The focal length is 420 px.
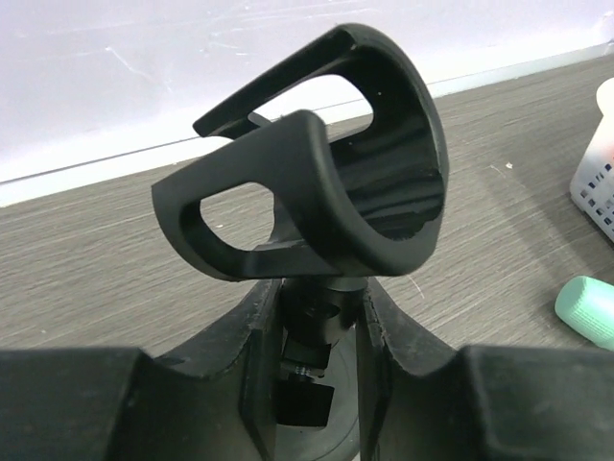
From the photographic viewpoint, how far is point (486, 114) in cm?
43.1

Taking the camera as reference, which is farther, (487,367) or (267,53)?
(267,53)

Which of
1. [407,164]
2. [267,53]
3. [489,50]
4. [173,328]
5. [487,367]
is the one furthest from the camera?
[489,50]

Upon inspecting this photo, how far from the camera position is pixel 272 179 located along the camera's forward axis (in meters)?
0.067

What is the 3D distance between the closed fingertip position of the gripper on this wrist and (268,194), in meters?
0.202

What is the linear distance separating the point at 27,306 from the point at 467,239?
12.87 inches

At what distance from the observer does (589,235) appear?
364mm

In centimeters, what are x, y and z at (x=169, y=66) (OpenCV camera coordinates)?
(-10.4, -12.3, 31.6)

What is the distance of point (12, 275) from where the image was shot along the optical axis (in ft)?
0.923

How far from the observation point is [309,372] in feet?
0.386

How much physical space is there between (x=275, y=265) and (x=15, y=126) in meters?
0.307

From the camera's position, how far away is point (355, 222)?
6.3 centimetres

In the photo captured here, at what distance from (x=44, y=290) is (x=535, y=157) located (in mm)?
439

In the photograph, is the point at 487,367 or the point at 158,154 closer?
the point at 487,367

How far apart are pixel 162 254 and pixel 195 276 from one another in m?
0.029

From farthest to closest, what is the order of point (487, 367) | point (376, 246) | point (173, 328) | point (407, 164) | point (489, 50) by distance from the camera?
point (489, 50)
point (173, 328)
point (407, 164)
point (376, 246)
point (487, 367)

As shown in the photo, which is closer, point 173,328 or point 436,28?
point 173,328

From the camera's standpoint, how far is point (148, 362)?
0.133ft

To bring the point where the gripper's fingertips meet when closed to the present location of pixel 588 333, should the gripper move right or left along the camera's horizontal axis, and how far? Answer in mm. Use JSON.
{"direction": "right", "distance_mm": 201}

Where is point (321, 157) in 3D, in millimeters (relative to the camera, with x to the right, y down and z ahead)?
(2, -11, 61)

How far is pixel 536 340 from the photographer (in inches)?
11.95

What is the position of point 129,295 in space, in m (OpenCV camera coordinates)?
(-0.120, 0.044, 0.284)

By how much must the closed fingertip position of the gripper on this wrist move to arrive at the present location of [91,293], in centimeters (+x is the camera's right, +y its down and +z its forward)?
(-14.8, 2.3, 13.2)

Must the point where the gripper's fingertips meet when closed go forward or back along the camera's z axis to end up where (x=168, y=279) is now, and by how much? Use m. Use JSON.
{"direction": "forward", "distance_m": 0.144}

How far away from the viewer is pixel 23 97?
28.7 centimetres

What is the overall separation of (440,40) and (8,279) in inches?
17.07

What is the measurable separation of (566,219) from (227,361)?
0.392m
